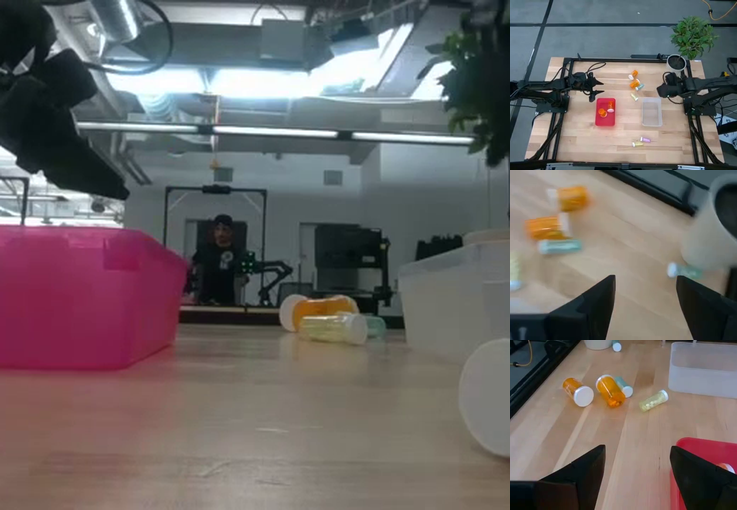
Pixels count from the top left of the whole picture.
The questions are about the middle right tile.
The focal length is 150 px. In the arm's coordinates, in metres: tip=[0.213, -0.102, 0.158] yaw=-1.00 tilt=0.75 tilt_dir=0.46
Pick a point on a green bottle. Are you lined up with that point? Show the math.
Green bottle: pixel (684, 270)
Spot straight below the gripper: (629, 302)
Gap right in the image ≈ 0.108 m
Gap up in the image ≈ 0.063 m
Image right, in the arm's axes = (cos(yaw), sin(yaw)) = (cos(-1.00), sin(-1.00)) = (0.540, -0.841)
Image up, in the arm's axes = (-sin(yaw), cos(yaw)) = (0.841, 0.540)
Move = gap right × image right + gap up × image up = 0.108 × (0.540, -0.841) + 0.063 × (0.841, 0.540) = (0.111, -0.057) m
New position = tip + move = (0.213, -0.102) + (0.111, -0.057) = (0.324, -0.159) m
Distance to move = √(0.111² + (-0.057)²) = 0.125 m
Lined up (within 0.02 m)? 0.125 ≥ 0.02, so no
